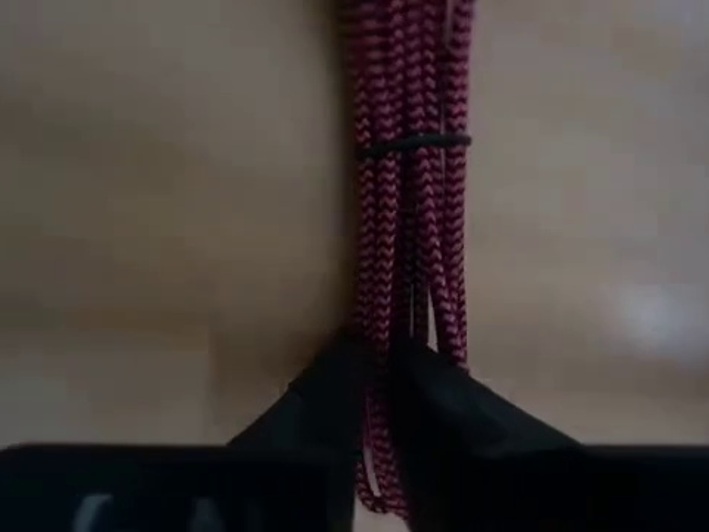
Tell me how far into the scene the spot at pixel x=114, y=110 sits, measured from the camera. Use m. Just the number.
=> 0.076
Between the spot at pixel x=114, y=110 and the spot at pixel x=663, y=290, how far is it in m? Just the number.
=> 0.166
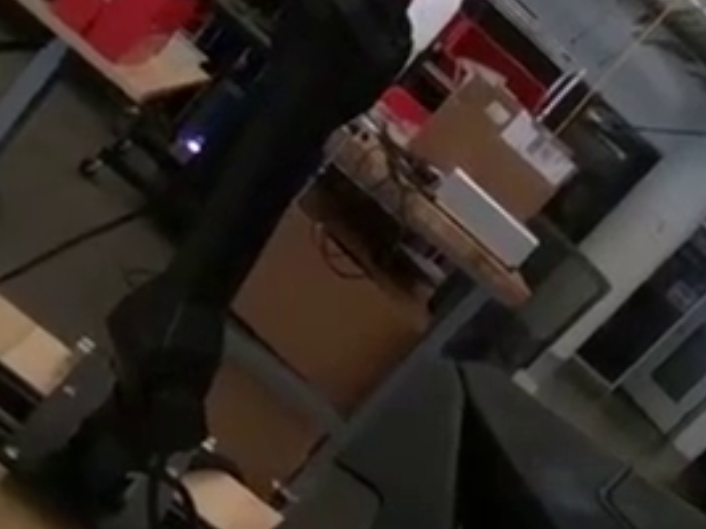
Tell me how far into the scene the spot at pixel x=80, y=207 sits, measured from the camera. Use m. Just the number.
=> 3.271
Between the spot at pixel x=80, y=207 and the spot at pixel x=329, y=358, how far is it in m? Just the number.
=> 1.422
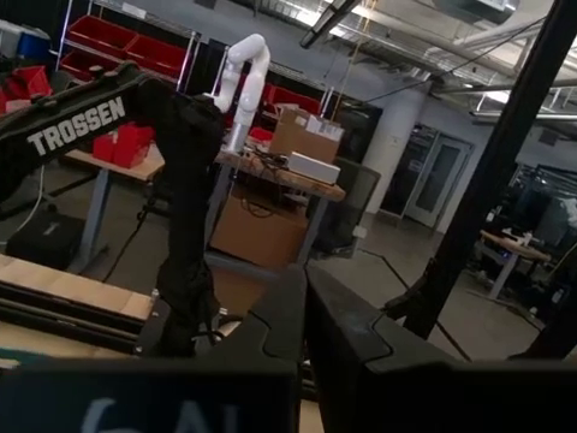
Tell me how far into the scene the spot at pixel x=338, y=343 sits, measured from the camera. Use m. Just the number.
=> 0.073
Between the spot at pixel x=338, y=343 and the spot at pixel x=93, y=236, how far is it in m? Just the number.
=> 2.586
